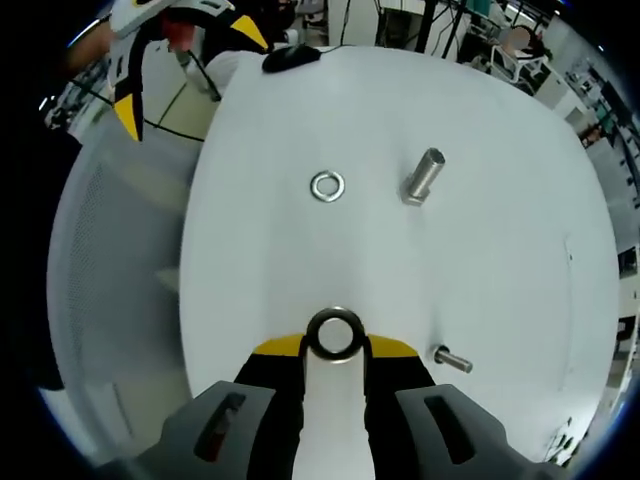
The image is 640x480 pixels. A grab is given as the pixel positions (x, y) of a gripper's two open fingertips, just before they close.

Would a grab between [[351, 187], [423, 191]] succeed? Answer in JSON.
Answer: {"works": false, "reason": "finger_hits_object"}

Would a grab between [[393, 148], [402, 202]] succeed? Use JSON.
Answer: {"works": false, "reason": "misses"}

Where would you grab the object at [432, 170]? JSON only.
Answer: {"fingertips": [[404, 163], [441, 190]]}

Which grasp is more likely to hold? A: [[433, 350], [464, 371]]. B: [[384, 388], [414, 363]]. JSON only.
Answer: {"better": "A", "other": "misses"}

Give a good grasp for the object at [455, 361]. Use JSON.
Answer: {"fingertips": [[438, 372], [463, 347]]}

